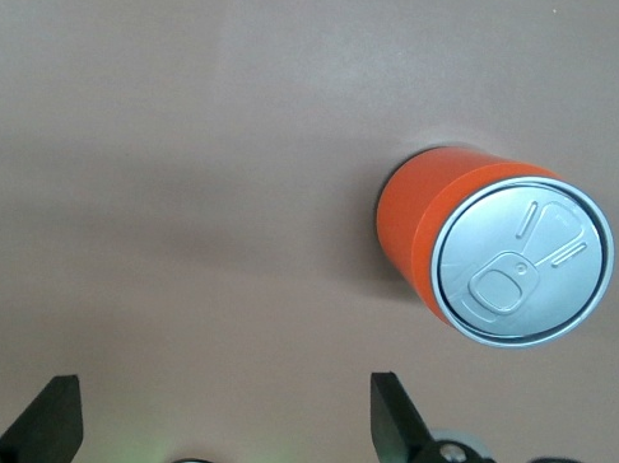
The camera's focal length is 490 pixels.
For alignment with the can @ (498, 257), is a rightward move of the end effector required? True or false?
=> True
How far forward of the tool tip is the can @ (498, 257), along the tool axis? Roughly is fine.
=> 28 centimetres
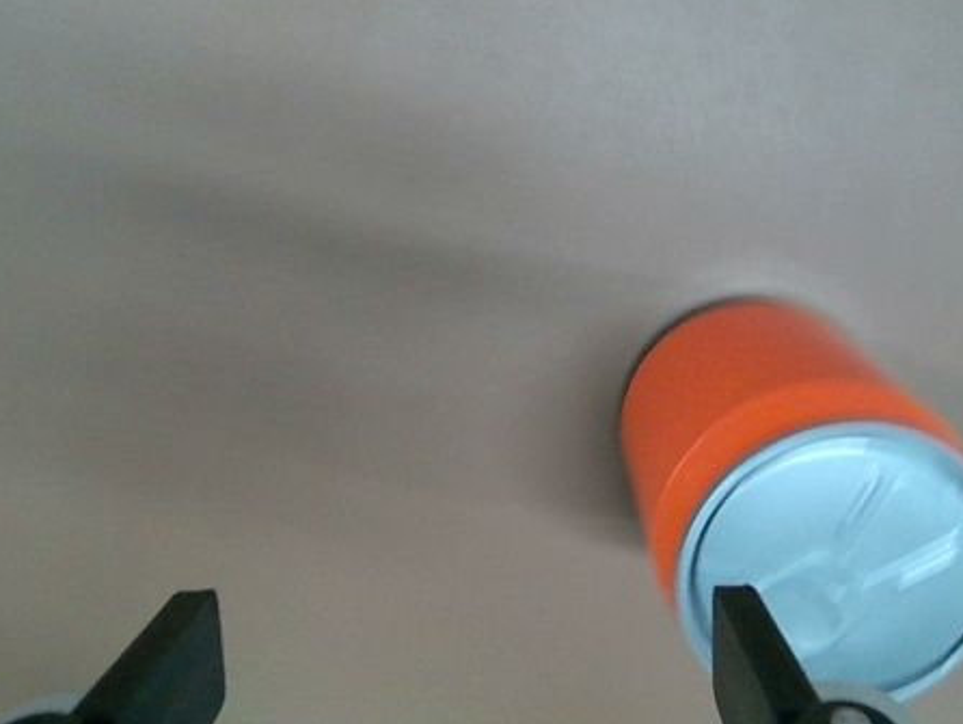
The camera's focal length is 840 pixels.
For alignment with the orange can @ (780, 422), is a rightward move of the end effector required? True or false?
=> True
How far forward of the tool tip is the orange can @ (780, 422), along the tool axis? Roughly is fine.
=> 25 centimetres
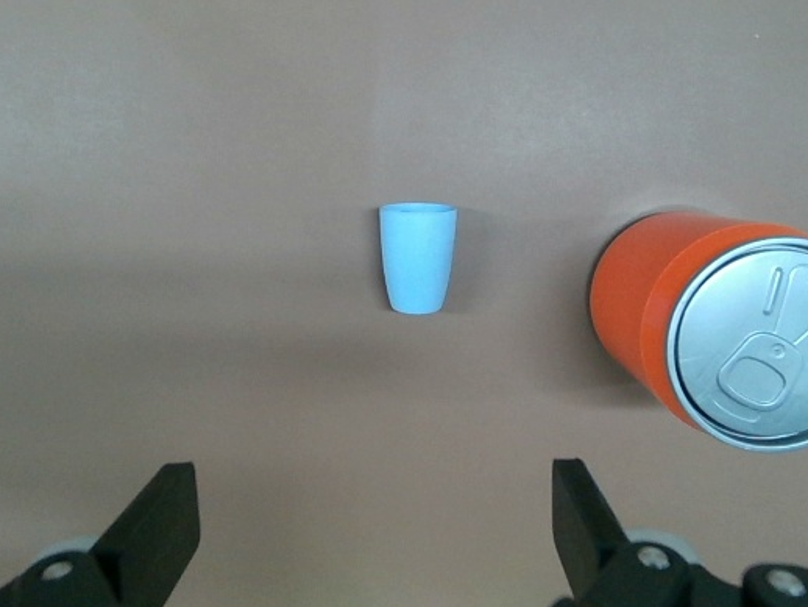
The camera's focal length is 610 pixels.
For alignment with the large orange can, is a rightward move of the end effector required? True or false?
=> True
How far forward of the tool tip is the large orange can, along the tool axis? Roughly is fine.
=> 29 centimetres
